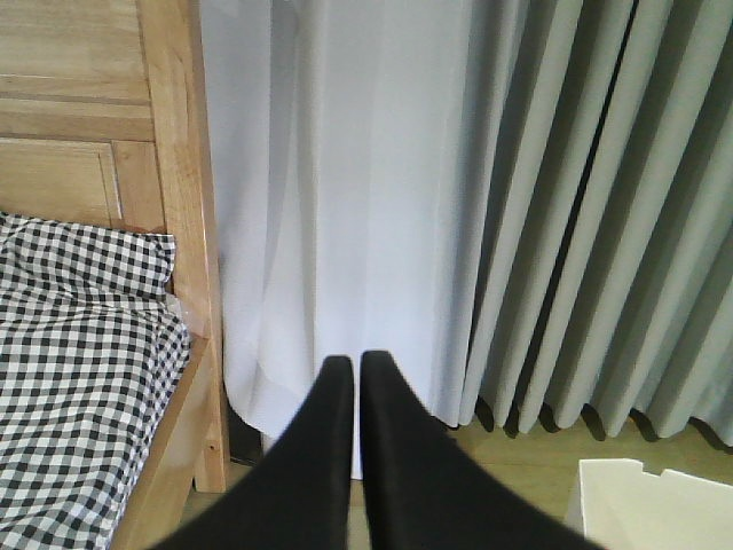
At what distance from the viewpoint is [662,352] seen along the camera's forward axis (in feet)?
4.23

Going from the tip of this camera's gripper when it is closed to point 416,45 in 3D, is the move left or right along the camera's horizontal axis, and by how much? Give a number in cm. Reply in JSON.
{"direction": "right", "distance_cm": 9.7}

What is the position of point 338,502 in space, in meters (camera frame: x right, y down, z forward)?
(-0.002, 0.030, 0.068)

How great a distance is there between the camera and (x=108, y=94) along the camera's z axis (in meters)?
0.79

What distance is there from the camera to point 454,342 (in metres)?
1.21

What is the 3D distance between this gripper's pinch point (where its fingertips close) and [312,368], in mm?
955

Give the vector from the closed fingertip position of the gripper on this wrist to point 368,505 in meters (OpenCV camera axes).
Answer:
(0.003, 0.017, -0.014)

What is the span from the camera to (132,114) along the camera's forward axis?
805mm

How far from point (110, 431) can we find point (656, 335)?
3.542 ft

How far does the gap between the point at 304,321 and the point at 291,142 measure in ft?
1.06

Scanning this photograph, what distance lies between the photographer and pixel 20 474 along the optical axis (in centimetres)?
56.9

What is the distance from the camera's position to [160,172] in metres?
0.84

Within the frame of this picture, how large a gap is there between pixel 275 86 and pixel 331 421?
0.89 meters

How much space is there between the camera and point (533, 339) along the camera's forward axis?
4.169 feet

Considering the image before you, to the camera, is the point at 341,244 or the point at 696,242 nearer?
the point at 341,244

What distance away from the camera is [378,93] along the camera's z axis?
89.8 cm

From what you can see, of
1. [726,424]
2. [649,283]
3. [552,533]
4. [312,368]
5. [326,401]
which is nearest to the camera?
[552,533]

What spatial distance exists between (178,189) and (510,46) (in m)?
0.57

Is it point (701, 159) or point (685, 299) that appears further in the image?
point (685, 299)

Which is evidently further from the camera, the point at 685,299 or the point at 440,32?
the point at 685,299

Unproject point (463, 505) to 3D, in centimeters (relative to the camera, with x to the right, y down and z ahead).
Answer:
(1.3, 2.9, 6.6)

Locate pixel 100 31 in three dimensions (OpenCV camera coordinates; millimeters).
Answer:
(-333, -292, 754)

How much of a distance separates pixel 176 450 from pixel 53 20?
2.014 feet

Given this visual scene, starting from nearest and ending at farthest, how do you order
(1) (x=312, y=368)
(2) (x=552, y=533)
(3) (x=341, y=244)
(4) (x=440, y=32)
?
(2) (x=552, y=533), (4) (x=440, y=32), (3) (x=341, y=244), (1) (x=312, y=368)

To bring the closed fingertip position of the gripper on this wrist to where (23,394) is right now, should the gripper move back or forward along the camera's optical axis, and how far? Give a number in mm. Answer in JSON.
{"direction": "forward", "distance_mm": 539}

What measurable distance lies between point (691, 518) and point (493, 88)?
68.9 cm

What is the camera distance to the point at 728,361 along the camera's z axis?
4.225 feet
